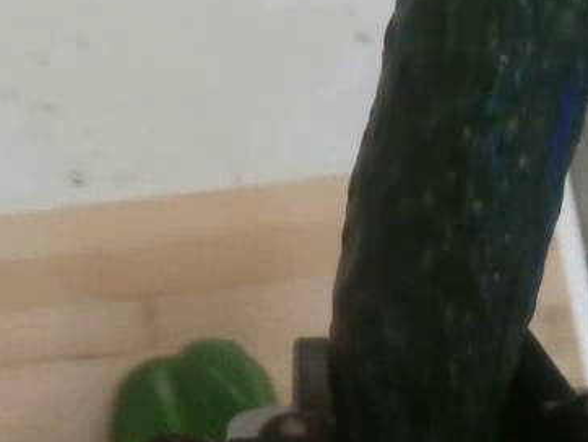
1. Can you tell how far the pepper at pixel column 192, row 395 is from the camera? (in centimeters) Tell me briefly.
Maybe 36.6 cm.
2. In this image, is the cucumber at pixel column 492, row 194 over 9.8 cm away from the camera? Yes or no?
Yes
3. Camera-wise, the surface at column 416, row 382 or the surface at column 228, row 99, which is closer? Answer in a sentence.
That would be the surface at column 416, row 382.
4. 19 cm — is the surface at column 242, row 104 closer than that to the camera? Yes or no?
No
